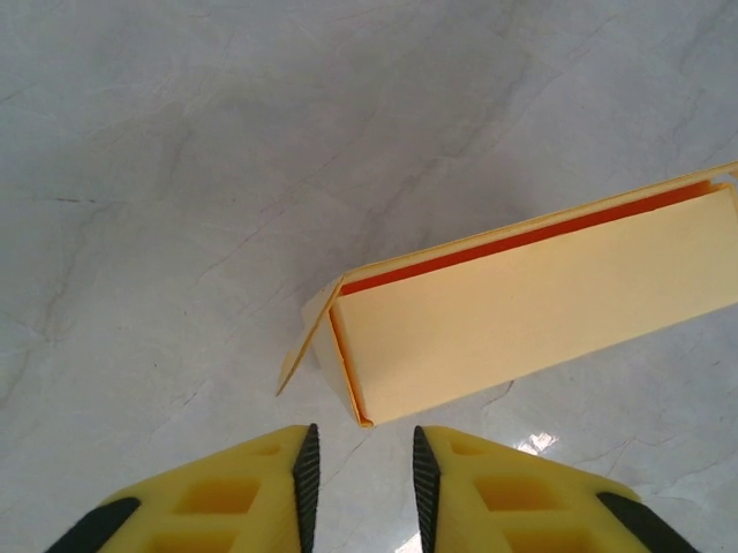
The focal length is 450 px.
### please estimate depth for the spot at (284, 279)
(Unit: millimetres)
It's roughly 240 millimeters from the lens.

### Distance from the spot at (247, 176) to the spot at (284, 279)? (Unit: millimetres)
I get 59 millimeters.

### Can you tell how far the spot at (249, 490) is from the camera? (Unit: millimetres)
Approximately 68 millimeters.

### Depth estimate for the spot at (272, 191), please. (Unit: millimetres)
It's about 244 millimeters away.

